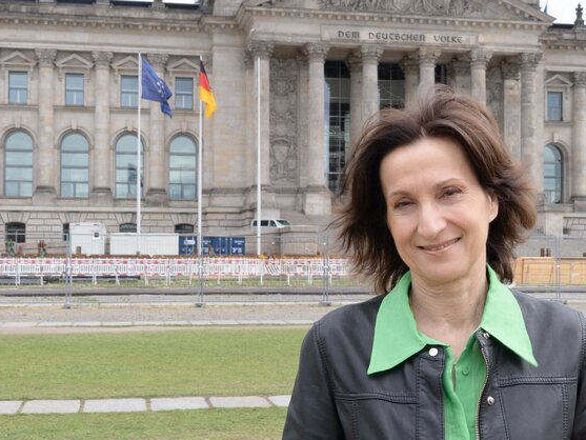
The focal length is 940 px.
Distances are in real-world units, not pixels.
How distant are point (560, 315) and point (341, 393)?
27.3 inches

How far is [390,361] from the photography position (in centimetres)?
259

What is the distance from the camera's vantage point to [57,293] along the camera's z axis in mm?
34042

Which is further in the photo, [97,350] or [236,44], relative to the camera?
[236,44]

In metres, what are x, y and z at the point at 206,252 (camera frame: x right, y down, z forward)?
(-4.87, 1.82, 53.58)

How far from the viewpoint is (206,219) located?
202ft

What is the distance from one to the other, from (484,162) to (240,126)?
6018cm

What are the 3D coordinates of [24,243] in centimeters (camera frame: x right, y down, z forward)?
(-1711, 151, 6078)

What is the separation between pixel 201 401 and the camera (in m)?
11.3

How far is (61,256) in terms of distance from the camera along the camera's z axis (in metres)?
54.5

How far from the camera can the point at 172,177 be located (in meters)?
64.1

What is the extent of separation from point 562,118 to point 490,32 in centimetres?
1172

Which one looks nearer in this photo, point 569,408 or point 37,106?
point 569,408

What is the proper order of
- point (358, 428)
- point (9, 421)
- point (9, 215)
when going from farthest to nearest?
point (9, 215) > point (9, 421) > point (358, 428)

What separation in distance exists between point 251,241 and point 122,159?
41.7ft

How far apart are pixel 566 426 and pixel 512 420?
0.19 m

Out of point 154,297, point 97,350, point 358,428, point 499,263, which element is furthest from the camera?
point 154,297

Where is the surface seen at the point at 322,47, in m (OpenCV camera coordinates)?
(1.88, -10.92, 59.57)

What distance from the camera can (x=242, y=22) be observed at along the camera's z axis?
61148mm

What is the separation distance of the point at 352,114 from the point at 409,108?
60.7 m

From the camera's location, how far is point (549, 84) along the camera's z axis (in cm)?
6908

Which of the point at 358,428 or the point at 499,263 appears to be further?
the point at 499,263

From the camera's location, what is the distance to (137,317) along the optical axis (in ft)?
81.3
